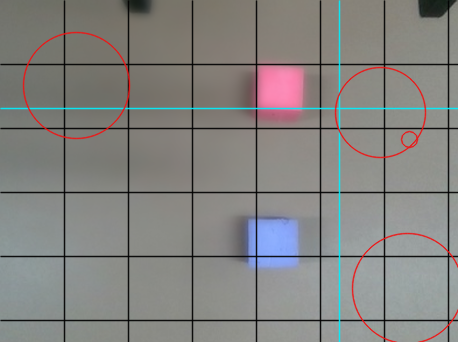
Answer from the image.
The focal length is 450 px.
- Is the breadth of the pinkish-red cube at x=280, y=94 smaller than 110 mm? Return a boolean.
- True
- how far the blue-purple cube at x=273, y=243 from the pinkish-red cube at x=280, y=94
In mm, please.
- 191 mm
